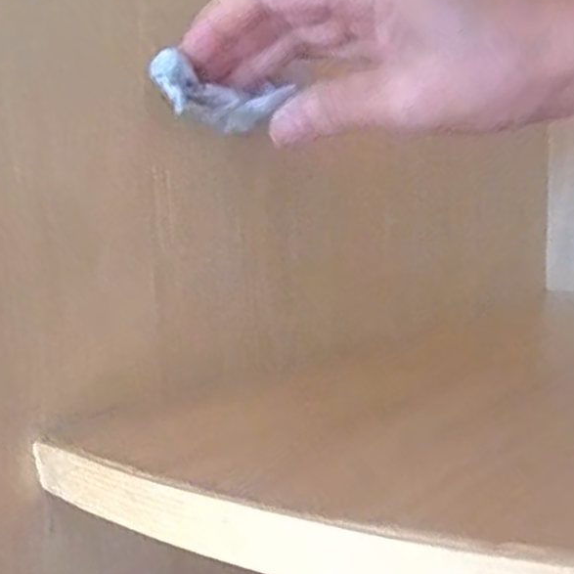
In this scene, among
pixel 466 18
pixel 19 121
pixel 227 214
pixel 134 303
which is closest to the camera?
pixel 466 18

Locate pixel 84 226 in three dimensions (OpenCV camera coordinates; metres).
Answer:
(-0.085, -0.025, 0.287)

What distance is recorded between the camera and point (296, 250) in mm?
371

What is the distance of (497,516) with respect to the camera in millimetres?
493

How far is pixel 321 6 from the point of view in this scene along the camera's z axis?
248 millimetres

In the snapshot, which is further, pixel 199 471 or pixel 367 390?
pixel 367 390

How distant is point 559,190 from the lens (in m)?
0.58

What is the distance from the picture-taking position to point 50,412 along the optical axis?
27.5 cm

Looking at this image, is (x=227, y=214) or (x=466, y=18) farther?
(x=227, y=214)

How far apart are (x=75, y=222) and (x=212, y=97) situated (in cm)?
7.9

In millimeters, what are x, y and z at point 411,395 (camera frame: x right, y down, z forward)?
(87, 77, 465)

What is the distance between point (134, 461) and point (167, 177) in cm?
12.7

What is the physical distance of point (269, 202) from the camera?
351mm

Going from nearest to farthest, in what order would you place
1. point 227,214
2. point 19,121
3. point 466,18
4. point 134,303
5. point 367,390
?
point 466,18, point 19,121, point 134,303, point 227,214, point 367,390

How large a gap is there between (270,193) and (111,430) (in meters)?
0.14

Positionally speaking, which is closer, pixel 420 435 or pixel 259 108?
pixel 259 108

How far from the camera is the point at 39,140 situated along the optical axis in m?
0.27

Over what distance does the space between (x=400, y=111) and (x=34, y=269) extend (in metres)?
0.16

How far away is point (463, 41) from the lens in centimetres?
23.3

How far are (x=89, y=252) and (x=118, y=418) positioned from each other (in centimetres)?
7.3

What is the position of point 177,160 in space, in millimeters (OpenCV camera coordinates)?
(-49, -56, 308)

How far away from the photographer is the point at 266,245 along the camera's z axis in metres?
0.35

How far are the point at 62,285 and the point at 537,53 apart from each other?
201 mm
